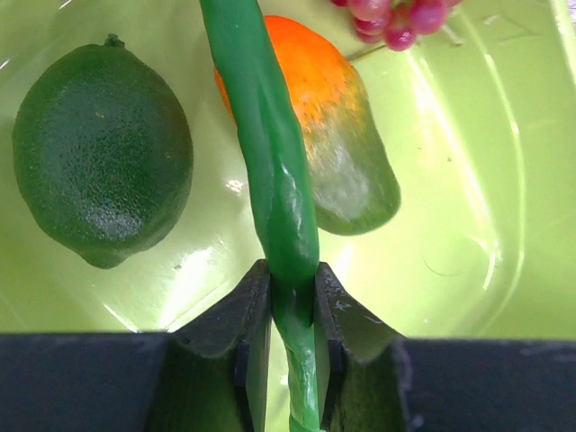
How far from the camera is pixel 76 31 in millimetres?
176

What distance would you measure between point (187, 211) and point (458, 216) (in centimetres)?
18.4

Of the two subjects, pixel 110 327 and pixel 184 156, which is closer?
pixel 184 156

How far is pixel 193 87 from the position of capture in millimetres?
197

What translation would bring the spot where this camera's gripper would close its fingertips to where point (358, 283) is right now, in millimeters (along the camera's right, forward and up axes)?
(45, 104, -24)

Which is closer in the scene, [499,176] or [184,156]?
[184,156]

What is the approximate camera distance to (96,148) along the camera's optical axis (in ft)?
0.449

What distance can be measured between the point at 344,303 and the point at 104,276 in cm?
15.0

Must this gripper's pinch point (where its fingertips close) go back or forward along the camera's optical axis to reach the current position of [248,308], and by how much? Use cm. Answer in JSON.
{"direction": "back", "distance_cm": 5.4}

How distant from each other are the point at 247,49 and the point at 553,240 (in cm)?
24.2

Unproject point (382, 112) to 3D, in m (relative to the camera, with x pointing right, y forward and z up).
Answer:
(0.058, 0.234, 0.063)

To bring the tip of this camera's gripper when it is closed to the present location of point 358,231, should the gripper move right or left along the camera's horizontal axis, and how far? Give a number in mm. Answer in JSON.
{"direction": "right", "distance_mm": 34}

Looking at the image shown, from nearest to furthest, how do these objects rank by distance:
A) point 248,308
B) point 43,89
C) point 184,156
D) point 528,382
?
1. point 528,382
2. point 248,308
3. point 43,89
4. point 184,156

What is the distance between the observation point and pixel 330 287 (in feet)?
0.363

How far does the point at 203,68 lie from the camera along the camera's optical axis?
19.7 centimetres

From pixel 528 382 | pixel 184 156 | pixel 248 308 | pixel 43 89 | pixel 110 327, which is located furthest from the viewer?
pixel 110 327

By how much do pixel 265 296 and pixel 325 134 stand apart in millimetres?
85

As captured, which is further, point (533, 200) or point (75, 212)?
point (533, 200)

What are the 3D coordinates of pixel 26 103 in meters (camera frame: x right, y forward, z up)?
(-0.092, 0.138, 0.040)

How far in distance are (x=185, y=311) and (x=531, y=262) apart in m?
0.236

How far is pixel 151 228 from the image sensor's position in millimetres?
156

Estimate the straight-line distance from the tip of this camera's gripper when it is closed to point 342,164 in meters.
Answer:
0.054

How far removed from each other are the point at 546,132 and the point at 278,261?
0.180 meters

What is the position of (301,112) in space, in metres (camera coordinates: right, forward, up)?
(0.006, 0.160, 0.043)

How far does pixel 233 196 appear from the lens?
215mm

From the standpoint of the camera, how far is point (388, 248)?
25.6 cm

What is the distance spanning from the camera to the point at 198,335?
7.7 cm
